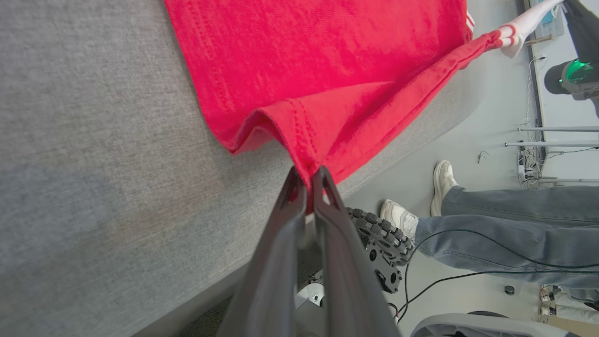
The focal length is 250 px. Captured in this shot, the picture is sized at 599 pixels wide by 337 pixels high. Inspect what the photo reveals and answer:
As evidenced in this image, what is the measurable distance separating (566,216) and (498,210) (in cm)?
16.9

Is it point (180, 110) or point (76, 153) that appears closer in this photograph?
point (76, 153)

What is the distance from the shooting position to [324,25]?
0.510 feet

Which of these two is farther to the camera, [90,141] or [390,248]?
[390,248]

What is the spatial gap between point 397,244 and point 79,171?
0.530 metres

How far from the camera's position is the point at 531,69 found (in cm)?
253.3

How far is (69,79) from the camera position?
0.271 feet

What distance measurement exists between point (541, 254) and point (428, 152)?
53.1 centimetres

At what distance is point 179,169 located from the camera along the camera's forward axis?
0.371 feet

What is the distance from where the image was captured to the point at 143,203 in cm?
10.6

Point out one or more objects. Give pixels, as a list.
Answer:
- fabric [299,122]

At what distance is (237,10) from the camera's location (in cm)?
11.8

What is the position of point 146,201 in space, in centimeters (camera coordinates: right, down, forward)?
(-6.6, 1.4, 10.6)

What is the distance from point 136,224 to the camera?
0.346ft

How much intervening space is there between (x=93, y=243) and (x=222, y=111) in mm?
77

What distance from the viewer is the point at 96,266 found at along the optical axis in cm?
9.8

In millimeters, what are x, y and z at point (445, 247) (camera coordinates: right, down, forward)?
(426, 232, 722)

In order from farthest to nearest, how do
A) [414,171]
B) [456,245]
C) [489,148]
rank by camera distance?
1. [489,148]
2. [414,171]
3. [456,245]
